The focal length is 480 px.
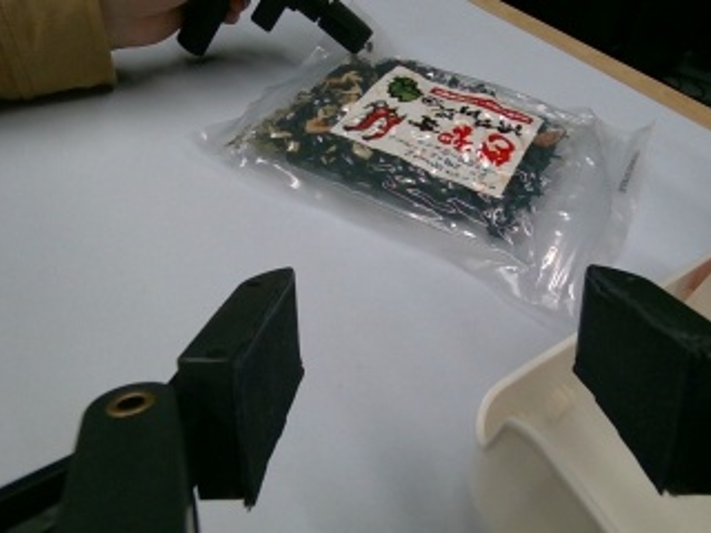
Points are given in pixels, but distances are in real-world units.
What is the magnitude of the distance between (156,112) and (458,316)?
0.278 m

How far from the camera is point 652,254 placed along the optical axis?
277 mm

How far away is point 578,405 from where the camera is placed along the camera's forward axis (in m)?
0.209

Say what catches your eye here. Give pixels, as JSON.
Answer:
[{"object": "white tray", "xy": [527, 409]}]

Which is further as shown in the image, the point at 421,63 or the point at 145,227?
the point at 421,63

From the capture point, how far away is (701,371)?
6.4cm

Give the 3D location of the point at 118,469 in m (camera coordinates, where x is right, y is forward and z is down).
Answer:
(-0.026, 0.055, 0.022)

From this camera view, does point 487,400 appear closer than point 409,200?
Yes

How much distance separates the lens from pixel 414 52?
1.454 feet

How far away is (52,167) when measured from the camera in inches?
13.13

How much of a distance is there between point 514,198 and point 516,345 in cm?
9.6

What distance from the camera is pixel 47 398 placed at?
22.6 cm

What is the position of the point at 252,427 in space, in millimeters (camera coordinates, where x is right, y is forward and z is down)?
(-15, 73, 24)

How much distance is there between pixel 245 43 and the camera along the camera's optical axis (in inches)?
17.64

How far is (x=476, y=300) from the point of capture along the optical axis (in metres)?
0.257

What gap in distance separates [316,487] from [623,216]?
242 millimetres

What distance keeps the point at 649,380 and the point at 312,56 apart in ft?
1.372

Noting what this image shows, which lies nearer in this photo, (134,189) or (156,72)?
(134,189)
